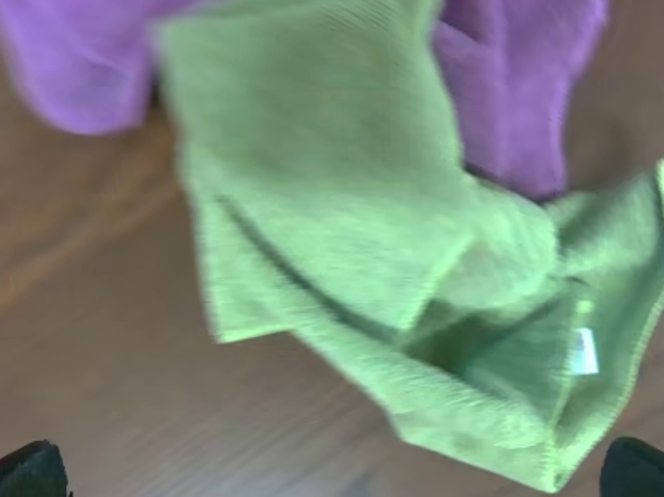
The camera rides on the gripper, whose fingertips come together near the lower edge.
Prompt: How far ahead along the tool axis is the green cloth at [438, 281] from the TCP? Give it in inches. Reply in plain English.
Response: For the fingertips to be even with the green cloth at [438, 281], the arm must advance 5.7 inches.

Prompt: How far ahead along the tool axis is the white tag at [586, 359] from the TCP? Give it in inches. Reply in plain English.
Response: For the fingertips to be even with the white tag at [586, 359], the arm must advance 6.1 inches.

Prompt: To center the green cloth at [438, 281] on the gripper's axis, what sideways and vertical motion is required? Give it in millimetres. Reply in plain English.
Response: The in-plane displacement from the gripper axis to the green cloth at [438, 281] amounts to 48 millimetres to the right and 29 millimetres down.

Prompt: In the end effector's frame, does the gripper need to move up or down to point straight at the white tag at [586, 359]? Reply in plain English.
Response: In the gripper's frame, pointing straight at the white tag at [586, 359] requires the gripper to move down.

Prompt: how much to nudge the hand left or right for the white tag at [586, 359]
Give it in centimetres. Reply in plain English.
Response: The arm's lateral step to align the jaws with the white tag at [586, 359] is 12.6 centimetres to the right.

